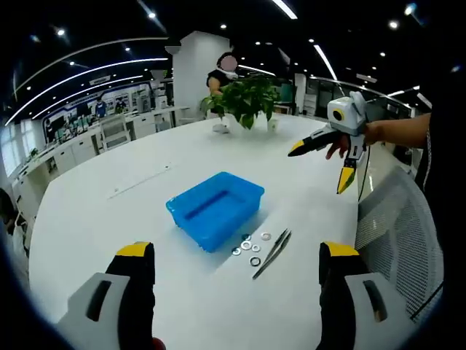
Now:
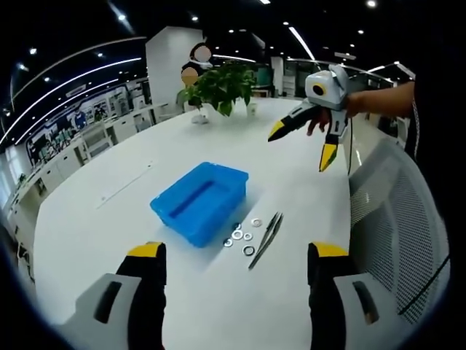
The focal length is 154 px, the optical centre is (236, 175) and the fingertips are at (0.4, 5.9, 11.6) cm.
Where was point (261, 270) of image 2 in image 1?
[266, 280]
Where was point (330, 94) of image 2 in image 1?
[348, 119]
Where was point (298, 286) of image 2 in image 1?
[302, 297]
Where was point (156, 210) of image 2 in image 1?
[171, 211]
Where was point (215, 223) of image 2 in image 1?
[227, 231]
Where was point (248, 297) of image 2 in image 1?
[249, 304]
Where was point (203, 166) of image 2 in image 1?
[221, 175]
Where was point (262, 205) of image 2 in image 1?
[273, 220]
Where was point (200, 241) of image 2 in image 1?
[210, 246]
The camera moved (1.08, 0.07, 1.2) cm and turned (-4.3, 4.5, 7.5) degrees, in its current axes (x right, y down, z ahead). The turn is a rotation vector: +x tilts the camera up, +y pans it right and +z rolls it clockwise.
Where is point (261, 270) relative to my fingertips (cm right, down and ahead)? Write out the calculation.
In image 1: (266, 280)
Lens distortion: too large to triangulate
Estimated depth ~ 19.3 cm
Right of the camera ~ 3.7 cm
Down from the camera ~ 13.9 cm
From the fingertips = (right, down, depth) - fingertips = (3.7, 13.9, 19.3) - (0.4, 5.9, 11.6) = (3.3, 8.0, 7.7) cm
Would the fingertips close on that exact spot? no
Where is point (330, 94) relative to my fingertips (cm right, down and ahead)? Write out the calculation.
In image 1: (348, 119)
Lens distortion: too large to triangulate
Estimated depth ~ 20.0 cm
Right of the camera ~ 16.2 cm
Down from the camera ~ -13.9 cm
From the fingertips = (right, down, depth) - fingertips = (16.2, -13.9, 20.0) - (0.4, 5.9, 11.6) = (15.8, -19.8, 8.4) cm
Would the fingertips close on that exact spot? no
